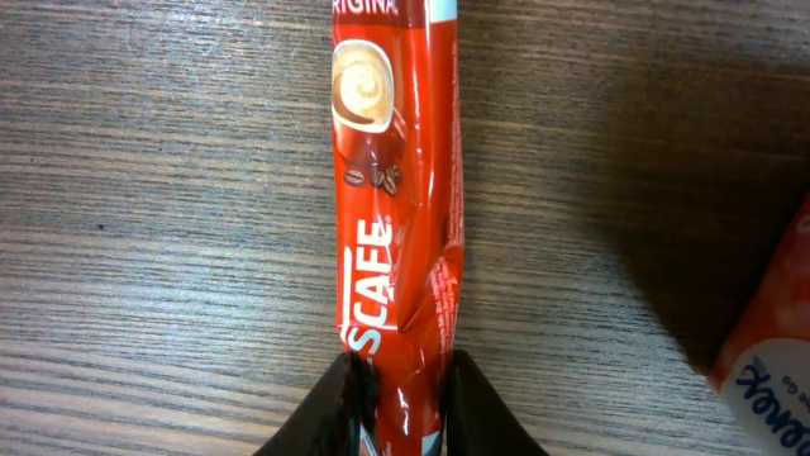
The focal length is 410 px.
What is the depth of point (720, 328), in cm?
9.7
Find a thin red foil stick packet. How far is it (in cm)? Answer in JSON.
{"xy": [395, 42], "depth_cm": 6.6}
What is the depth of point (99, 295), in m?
0.10
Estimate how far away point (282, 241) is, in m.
0.10
